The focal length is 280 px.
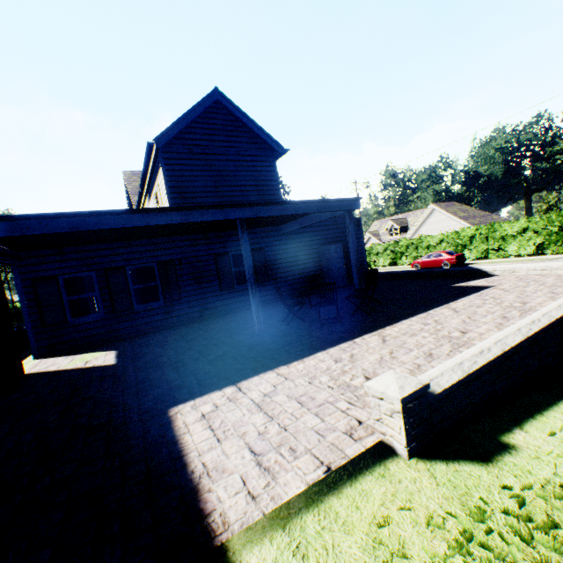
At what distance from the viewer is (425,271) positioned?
12984mm

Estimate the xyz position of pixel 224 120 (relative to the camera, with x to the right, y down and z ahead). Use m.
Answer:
(-2.48, -7.01, 12.30)

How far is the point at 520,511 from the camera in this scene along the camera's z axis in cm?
205

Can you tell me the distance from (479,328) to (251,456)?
4843mm

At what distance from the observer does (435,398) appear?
2900mm

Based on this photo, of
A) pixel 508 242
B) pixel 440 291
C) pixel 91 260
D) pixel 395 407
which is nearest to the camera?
pixel 395 407

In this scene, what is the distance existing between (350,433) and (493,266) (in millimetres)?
10837

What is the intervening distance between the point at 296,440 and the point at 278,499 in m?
0.72

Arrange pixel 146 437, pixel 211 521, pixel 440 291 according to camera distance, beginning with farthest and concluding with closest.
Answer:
pixel 440 291 → pixel 146 437 → pixel 211 521

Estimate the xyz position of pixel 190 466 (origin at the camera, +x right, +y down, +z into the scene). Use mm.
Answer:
(-912, 1855, 2820)

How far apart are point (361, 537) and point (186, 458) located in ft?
6.00

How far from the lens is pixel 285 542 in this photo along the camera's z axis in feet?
6.63

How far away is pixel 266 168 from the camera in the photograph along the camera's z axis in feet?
43.5

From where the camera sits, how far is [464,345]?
4676 mm

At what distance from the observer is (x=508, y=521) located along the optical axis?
1967mm

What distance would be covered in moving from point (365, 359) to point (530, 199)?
3959 inches

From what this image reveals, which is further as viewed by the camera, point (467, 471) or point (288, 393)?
point (288, 393)

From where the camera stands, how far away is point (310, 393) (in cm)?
390

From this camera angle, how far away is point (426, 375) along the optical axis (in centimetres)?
318

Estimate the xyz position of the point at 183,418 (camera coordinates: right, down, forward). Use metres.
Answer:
(-1.32, 1.85, 3.80)

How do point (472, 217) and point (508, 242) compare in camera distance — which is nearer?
point (508, 242)

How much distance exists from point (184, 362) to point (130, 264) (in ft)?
19.7

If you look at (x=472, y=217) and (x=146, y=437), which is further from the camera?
(x=472, y=217)
